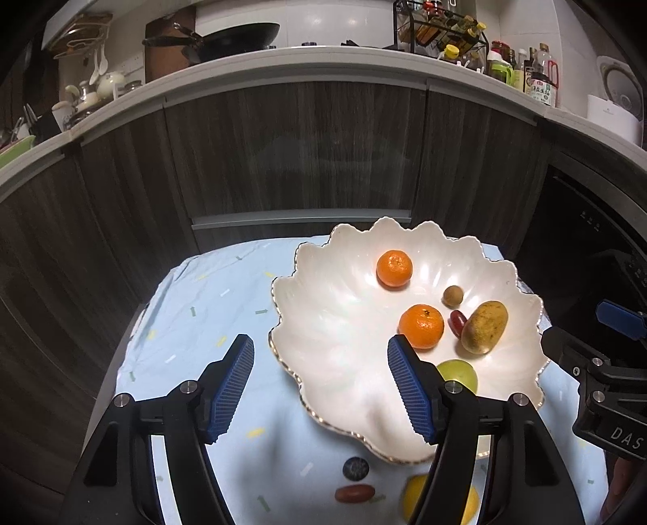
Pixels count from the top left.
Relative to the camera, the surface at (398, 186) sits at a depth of 0.55 m.
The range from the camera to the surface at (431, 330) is 0.22 m.
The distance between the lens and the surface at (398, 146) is 0.48 m.
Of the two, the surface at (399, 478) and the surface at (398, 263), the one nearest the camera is the surface at (399, 478).
